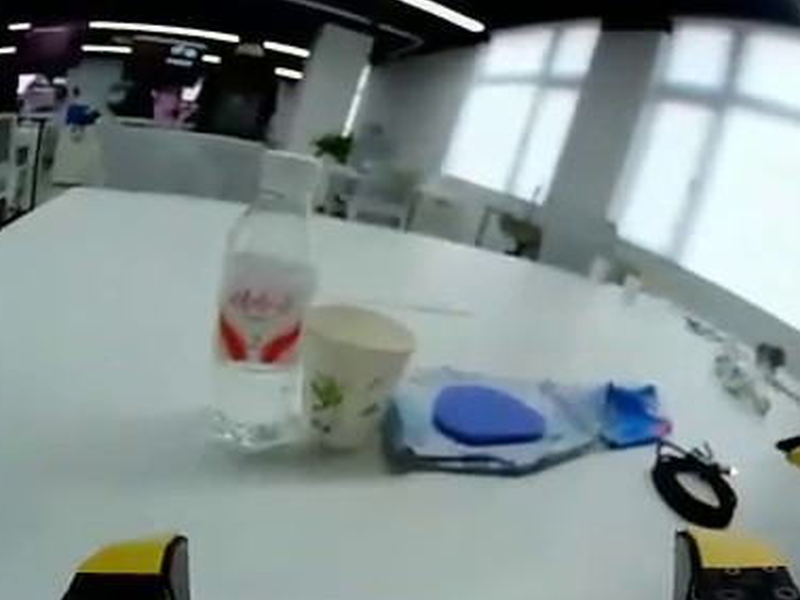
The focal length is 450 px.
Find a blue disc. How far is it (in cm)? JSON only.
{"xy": [480, 415], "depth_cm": 37.0}
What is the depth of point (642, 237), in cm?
254.2
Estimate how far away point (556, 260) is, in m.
1.581
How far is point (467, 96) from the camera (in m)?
4.190
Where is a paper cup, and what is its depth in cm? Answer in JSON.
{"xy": [357, 347], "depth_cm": 25.6}
